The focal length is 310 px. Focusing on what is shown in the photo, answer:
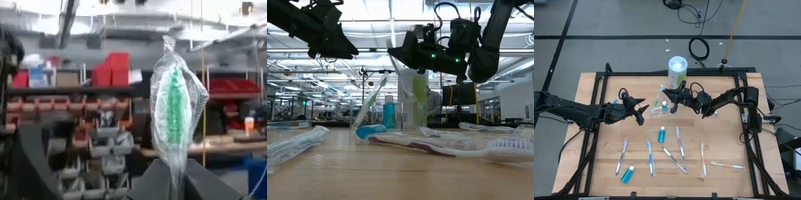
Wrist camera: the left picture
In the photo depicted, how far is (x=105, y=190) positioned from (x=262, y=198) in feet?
5.960

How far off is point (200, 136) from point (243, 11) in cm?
314.3

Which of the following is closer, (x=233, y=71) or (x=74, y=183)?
(x=74, y=183)

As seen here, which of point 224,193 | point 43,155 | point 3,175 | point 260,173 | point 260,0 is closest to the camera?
point 224,193

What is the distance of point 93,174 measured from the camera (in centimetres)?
208.8

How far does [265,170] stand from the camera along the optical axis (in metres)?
2.980

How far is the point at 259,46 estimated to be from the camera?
5055mm

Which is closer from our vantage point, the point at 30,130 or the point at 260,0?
the point at 30,130

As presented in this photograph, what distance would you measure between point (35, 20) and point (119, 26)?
1.286m

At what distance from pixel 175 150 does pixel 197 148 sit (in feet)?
6.907

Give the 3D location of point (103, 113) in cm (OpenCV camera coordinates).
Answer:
(-20.2, 9.3, 210.3)

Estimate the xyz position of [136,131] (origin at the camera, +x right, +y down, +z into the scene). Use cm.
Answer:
(2.6, 23.2, 218.2)

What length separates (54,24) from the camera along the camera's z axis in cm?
464.5

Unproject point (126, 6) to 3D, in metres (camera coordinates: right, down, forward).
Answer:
(-0.098, -1.361, 4.511)

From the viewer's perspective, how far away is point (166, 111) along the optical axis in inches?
4.00

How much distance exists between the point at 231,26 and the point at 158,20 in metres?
1.190

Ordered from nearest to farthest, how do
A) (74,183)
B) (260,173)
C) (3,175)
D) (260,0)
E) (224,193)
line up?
(224,193), (3,175), (74,183), (260,173), (260,0)

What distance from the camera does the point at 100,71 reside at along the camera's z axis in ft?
7.231

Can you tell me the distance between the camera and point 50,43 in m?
4.951

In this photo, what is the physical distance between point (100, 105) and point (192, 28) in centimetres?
336.2

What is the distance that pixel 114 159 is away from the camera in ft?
6.862

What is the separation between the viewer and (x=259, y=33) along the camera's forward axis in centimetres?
500.9

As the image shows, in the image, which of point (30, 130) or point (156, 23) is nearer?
point (30, 130)
